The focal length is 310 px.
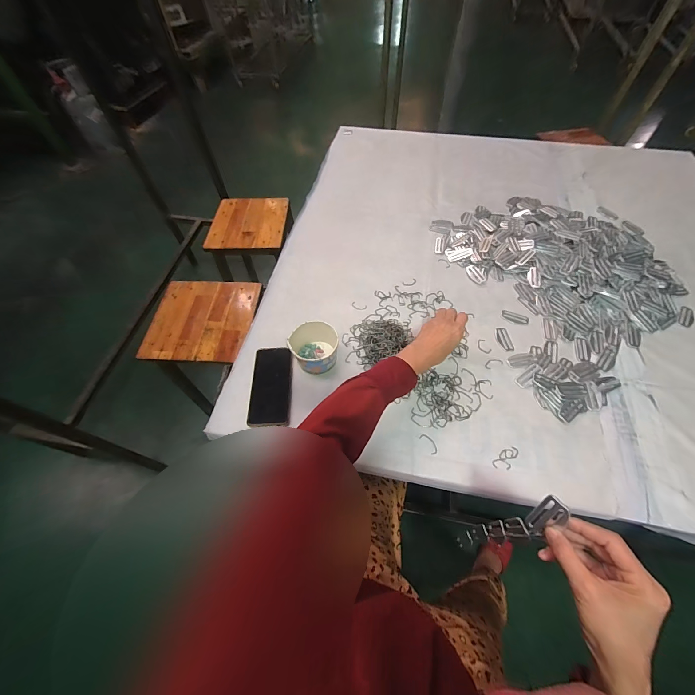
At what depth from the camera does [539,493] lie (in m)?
0.503

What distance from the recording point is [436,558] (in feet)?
3.573

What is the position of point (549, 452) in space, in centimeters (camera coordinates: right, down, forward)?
(35.3, 18.3, 54.1)

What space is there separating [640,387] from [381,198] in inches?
31.13

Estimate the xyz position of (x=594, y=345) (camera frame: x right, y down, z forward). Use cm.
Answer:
(52.1, -0.4, 65.4)

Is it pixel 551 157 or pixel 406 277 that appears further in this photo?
pixel 551 157

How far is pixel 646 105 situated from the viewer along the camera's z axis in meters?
1.355

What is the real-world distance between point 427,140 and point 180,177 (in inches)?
50.69

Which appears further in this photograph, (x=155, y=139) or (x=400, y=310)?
(x=155, y=139)

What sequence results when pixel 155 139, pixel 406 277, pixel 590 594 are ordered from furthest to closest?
pixel 155 139 > pixel 406 277 > pixel 590 594

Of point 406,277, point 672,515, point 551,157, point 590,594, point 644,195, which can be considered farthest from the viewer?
point 551,157

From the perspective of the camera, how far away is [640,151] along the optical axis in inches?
39.90

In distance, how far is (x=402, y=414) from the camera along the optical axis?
1.911 feet

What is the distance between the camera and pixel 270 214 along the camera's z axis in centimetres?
119.5

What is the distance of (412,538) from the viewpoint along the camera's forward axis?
1.126 metres

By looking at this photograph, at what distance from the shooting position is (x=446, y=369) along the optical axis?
0.634m

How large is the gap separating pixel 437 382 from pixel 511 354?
177 millimetres

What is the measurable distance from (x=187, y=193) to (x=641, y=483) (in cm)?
208.5

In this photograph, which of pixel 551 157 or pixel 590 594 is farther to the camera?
pixel 551 157

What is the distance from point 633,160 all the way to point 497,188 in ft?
1.501

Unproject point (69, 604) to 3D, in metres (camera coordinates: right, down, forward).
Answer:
(-0.965, 0.894, 1.076)

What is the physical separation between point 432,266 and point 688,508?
0.639 m

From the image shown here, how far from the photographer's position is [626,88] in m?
1.641
